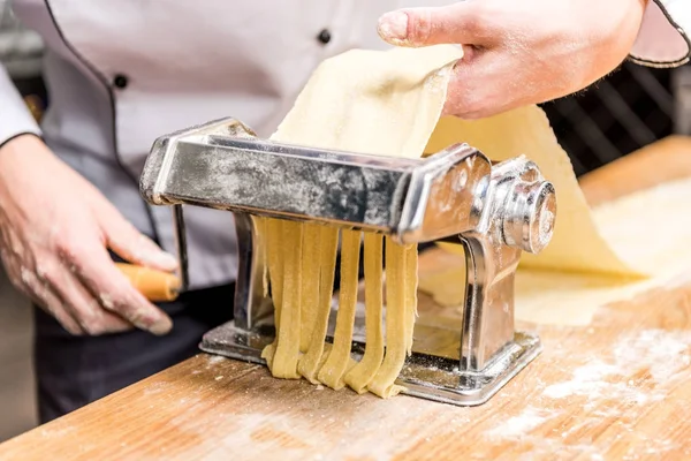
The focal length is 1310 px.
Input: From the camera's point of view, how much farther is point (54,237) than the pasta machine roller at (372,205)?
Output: 20.5 cm.
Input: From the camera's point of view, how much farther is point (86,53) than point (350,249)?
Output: 12.8 cm.
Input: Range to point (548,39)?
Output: 76.6 cm.
